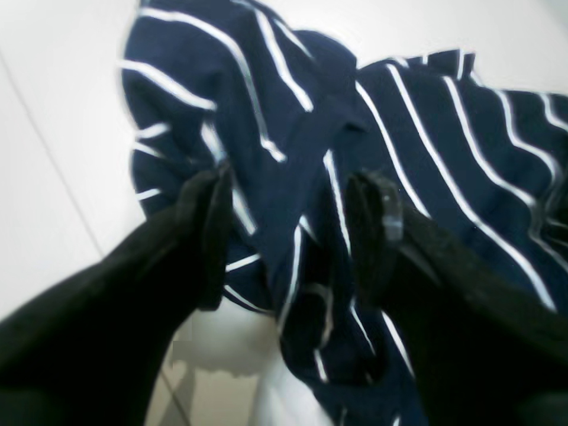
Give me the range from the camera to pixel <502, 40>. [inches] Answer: 10.2 in
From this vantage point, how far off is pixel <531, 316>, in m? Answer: 0.054 m
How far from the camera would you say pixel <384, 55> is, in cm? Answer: 25.1 cm
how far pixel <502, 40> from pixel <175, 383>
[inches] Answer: 14.0 in
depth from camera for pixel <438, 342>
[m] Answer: 0.069 m
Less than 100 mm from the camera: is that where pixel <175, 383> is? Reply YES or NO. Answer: NO
